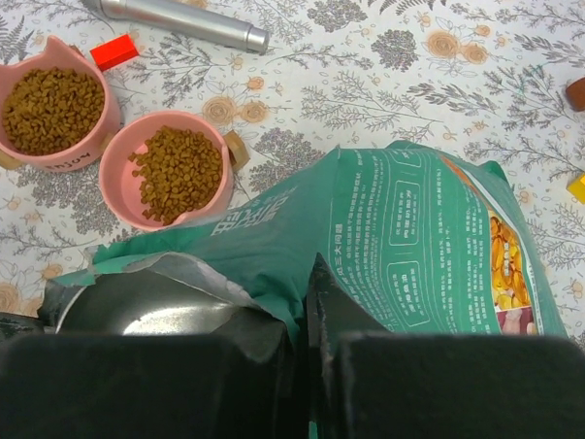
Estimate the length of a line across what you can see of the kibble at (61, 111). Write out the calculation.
Actual size ≈ 10.2 cm
Edges: (3, 111), (102, 111)
Apparent size = 102 − 3 = 99 px
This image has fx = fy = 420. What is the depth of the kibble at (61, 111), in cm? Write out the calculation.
Depth = focal length × actual size ÷ apparent size = 420 × 10.2 ÷ 99 = 43.3 cm
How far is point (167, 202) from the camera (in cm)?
41.7
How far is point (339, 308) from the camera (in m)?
0.092
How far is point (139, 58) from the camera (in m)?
0.512
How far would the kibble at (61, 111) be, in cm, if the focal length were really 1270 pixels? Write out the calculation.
Depth = focal length × actual size ÷ apparent size = 1270 × 10.2 ÷ 99 = 130.8 cm
